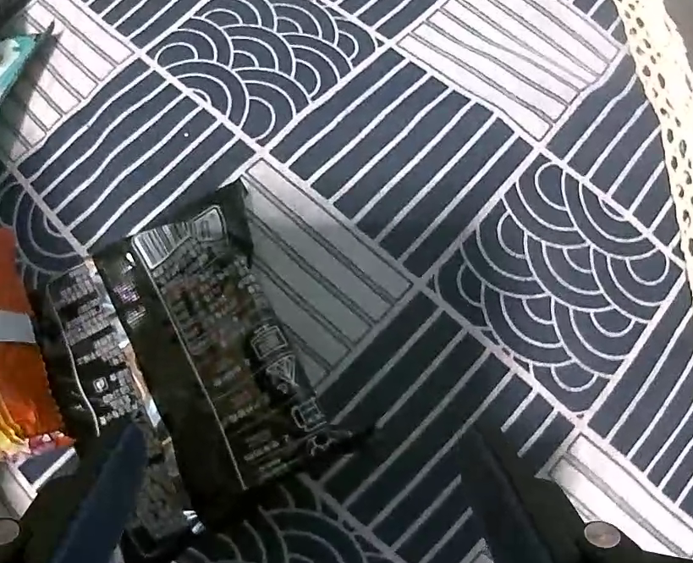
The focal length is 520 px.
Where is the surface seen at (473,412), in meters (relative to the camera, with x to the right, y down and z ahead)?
(0.041, 0.042, 0.161)

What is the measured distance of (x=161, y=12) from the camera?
19.4cm

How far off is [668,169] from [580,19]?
75mm

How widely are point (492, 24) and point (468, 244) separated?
3.90 inches

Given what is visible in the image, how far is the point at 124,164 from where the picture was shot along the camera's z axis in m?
0.18

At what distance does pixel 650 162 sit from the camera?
0.17 meters

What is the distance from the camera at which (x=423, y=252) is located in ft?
0.58

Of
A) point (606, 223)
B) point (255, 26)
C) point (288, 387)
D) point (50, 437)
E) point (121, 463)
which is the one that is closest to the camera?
point (121, 463)

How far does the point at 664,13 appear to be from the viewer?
0.19 meters

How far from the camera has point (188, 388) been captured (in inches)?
5.57

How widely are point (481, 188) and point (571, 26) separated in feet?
0.30

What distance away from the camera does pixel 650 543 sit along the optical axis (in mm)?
144

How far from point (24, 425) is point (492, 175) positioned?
172 millimetres

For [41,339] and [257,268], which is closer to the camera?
[41,339]

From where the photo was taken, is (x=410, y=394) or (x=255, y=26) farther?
(x=255, y=26)

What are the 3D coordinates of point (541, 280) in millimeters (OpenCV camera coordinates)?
(67, -1, 172)

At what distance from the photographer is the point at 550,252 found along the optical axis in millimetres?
174

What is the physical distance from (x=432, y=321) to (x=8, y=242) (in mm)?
142

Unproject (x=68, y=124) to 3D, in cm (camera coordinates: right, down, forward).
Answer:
(-11.0, -6.4, 18.2)

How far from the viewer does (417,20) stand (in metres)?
0.20

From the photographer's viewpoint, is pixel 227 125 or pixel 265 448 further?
pixel 227 125

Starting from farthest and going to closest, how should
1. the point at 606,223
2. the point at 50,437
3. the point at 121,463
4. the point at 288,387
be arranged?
the point at 606,223 → the point at 288,387 → the point at 50,437 → the point at 121,463

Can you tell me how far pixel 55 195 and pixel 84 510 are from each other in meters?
0.14
